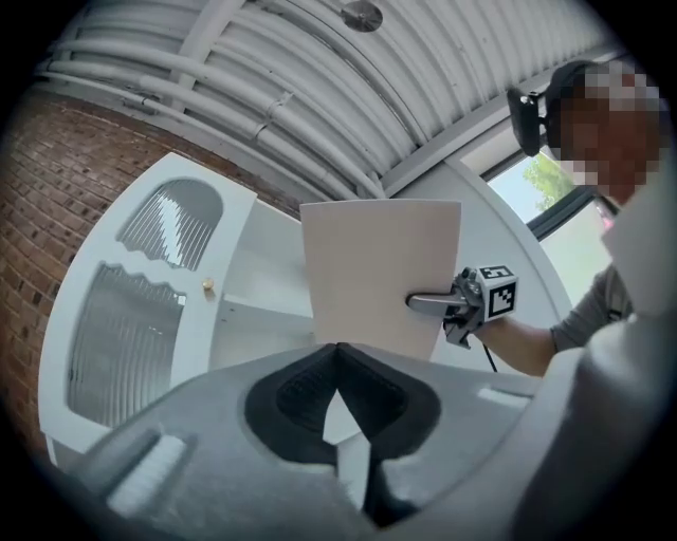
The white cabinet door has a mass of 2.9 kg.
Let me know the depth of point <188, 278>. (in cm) 22.4 cm.
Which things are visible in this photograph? The photograph shows a white cabinet with an open door, a pale flat panel, a gripper, a hand-held device with black-and-white markers, a person wearing a headset, a brick wall, ceiling pipes and a window.
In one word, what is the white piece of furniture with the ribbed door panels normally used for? Storage
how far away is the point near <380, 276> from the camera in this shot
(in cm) 22.5 cm.
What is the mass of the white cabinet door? The white cabinet door has a mass of 2.9 kg.
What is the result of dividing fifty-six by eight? The result is seven
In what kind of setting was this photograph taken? An indoor room with a brick wall
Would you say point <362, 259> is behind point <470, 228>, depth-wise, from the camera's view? No.
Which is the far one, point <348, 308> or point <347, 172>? Point <347, 172>.
